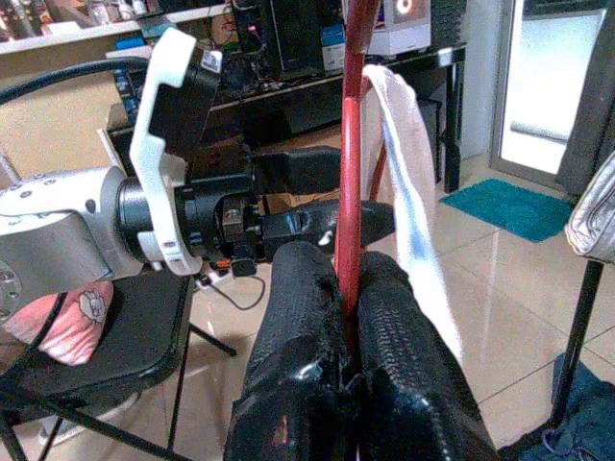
pixel 89,332 depth (from camera): 792 mm
pixel 183,181 camera range: 192 mm
spatial distance pixel 183,181 to pixel 602,132: 1413 mm
range pixel 411,194 to pixel 251,173: 87 mm
pixel 602,132 depth from viewpoint: 1188 mm
farther item, pixel 564,446 vs pixel 251,173: Pixel 564,446
Distance (pixel 89,332, pixel 564,446): 987 mm
